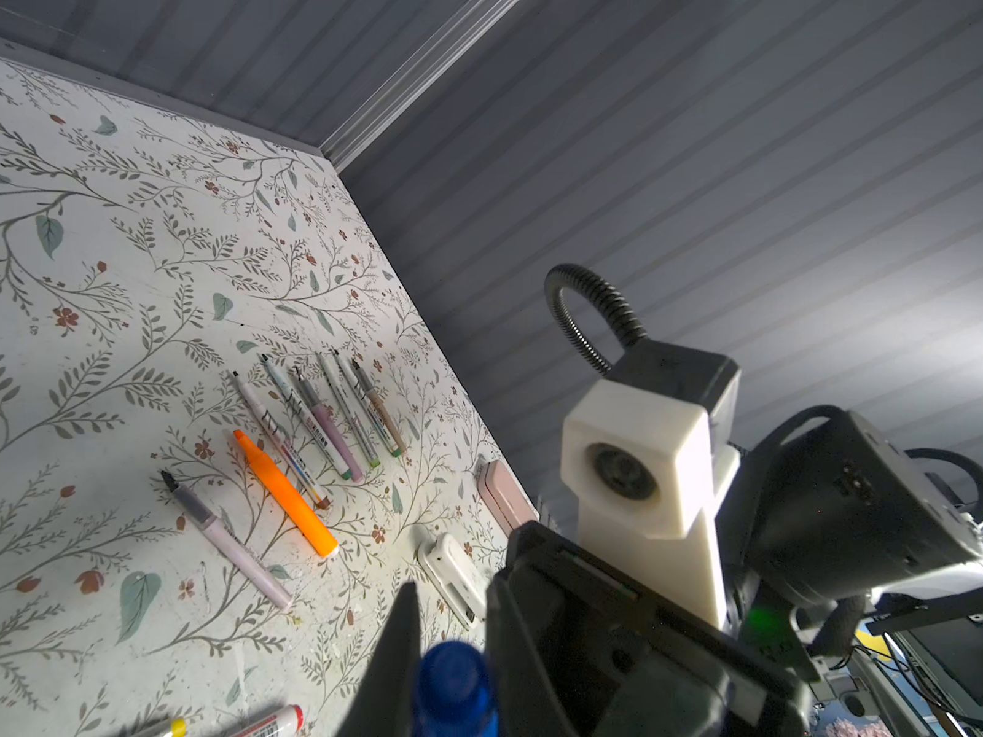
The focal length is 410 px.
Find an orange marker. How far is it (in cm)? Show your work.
Position in the image: (284, 492)
Edges: (235, 431), (332, 553)
Span in the image = √((332 - 235)² + (553 - 431)²) = 156 px
Physical span ≈ 11.9 cm
Depth = focal length × physical span / span in the image = 410 × 11.9 / 156 = 31.3 cm
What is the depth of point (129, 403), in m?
0.272
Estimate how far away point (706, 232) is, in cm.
63.6
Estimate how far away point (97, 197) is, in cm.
31.7
